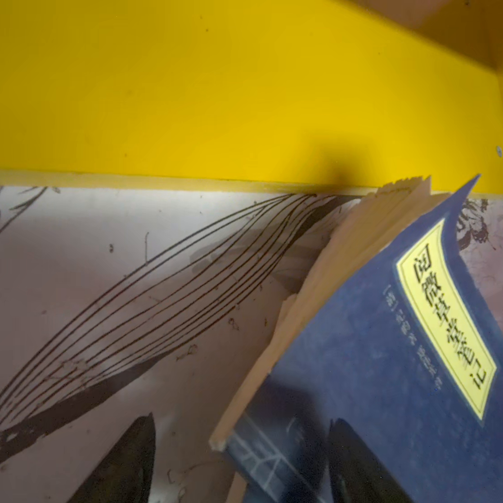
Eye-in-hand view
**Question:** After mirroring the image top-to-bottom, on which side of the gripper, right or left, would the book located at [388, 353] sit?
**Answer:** Right.

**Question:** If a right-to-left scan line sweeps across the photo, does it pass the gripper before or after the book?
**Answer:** After.

